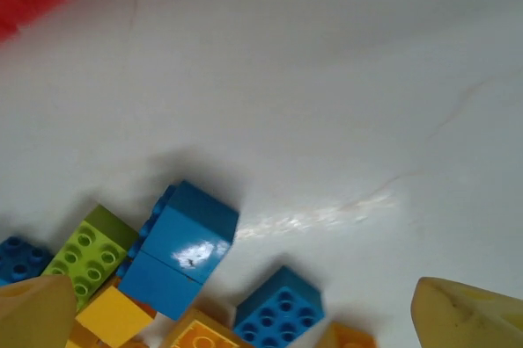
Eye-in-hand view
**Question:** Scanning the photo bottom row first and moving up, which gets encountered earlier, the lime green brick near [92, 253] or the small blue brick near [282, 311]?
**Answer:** the small blue brick

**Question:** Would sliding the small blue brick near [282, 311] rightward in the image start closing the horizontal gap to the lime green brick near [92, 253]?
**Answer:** no

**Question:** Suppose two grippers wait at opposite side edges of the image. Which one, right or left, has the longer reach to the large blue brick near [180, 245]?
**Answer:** right

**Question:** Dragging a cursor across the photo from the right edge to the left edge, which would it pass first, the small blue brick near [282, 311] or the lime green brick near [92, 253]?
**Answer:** the small blue brick

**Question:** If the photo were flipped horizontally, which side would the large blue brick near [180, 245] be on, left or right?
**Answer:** right

